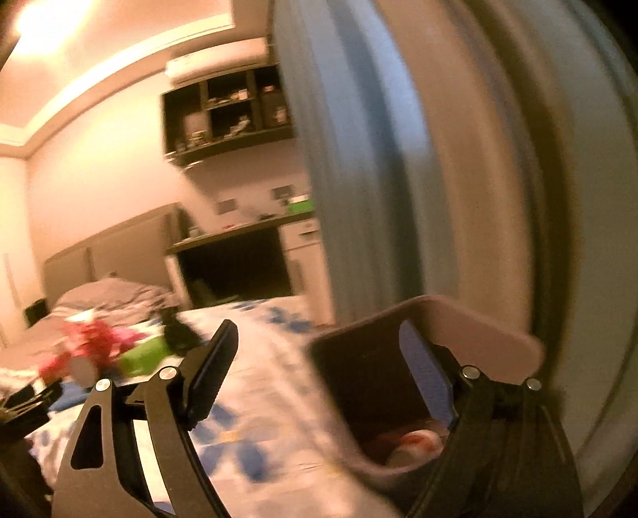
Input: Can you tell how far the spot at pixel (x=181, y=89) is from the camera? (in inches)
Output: 51
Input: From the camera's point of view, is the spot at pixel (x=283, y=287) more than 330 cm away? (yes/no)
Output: No
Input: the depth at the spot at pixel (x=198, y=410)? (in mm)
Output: 65
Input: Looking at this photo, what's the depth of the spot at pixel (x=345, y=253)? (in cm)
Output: 101
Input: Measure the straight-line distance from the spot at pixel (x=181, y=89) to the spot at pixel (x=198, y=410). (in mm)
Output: 2077
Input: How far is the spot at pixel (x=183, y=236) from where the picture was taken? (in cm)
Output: 165
